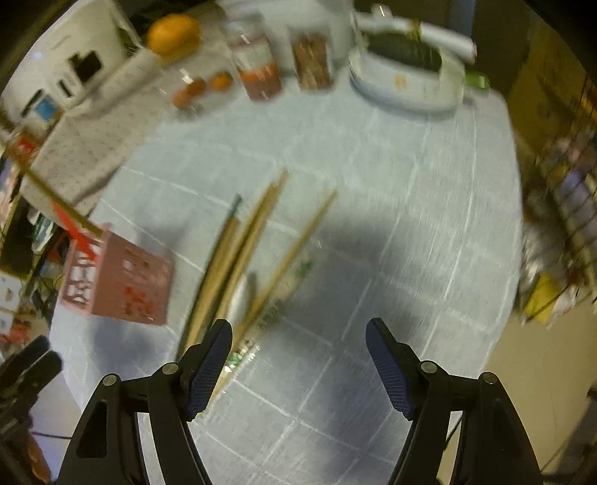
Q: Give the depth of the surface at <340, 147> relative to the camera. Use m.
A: Close to 0.23 meters.
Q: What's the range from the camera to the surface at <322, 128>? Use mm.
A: 244 millimeters.
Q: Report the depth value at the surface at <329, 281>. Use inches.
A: The surface at <329, 281> sits about 8 inches away.
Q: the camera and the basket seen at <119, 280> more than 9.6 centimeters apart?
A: yes
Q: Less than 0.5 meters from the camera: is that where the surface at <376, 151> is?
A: yes
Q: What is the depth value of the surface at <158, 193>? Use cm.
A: 26 centimeters from the camera.
